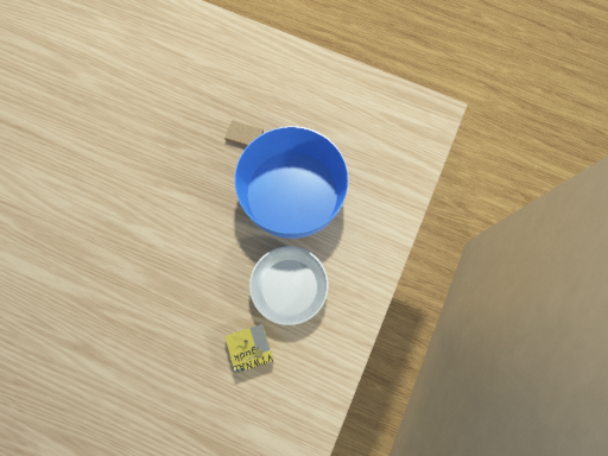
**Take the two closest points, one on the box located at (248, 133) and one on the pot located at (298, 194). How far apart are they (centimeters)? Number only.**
2.5

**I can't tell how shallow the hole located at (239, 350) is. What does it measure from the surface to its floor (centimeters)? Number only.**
0.4

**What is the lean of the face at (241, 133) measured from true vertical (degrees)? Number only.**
90

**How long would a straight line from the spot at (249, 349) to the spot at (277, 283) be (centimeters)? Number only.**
13.5

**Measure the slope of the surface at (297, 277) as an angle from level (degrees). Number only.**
0

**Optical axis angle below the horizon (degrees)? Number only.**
75

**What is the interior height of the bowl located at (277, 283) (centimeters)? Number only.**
3.3

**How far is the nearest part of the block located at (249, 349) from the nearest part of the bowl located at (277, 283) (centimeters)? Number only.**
1.4

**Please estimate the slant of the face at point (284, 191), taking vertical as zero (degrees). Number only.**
90

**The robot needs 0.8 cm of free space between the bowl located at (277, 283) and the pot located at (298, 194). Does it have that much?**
Yes

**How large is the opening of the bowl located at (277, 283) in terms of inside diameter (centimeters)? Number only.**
14.2

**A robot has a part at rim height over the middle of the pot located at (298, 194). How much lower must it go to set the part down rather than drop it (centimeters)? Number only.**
8.7

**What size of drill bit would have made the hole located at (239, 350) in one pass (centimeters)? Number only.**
1.8

